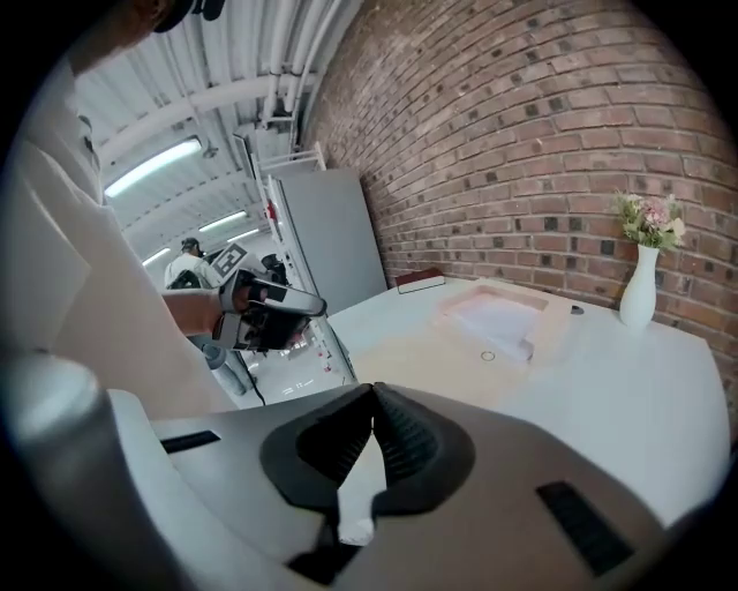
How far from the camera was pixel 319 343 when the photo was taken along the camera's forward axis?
180.3 centimetres

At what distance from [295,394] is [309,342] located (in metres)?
0.875

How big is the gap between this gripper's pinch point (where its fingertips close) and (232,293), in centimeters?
21.3

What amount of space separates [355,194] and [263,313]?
44.69 inches

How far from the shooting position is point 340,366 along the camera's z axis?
1373mm

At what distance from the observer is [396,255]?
1.219 meters

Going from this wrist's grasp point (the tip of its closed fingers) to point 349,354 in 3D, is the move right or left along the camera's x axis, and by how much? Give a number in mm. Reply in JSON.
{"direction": "left", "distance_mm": 55}

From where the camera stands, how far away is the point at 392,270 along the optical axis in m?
1.333

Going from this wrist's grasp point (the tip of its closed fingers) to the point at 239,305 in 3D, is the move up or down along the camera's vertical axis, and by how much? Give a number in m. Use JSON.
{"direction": "up", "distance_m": 0.040}

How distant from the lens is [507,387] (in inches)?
10.08

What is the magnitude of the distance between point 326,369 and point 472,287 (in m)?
1.490

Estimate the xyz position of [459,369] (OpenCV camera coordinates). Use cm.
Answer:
(19.1, 15.9, 33.8)

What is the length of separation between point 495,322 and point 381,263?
1089mm

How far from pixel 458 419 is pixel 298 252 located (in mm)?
1116

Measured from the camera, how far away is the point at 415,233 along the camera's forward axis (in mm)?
965

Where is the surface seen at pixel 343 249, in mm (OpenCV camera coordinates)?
(-186, -310, 1144)

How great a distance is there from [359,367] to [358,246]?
926 millimetres

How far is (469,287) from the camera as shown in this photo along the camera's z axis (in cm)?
56.3

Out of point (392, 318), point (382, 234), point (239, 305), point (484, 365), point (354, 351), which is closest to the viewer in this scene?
point (239, 305)

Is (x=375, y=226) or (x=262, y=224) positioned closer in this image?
(x=375, y=226)

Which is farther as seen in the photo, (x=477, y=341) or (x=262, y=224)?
(x=262, y=224)

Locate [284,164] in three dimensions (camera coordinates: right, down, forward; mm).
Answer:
(-803, -1223, 1303)

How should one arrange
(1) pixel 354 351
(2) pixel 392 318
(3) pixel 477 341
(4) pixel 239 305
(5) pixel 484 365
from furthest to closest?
(2) pixel 392 318
(1) pixel 354 351
(3) pixel 477 341
(5) pixel 484 365
(4) pixel 239 305

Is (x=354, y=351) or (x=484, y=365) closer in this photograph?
(x=484, y=365)

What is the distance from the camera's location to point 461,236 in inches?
28.28

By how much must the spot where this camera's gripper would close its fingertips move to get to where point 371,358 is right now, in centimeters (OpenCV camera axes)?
(1.0, 11.7, 35.4)

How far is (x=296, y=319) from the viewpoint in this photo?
0.801 ft
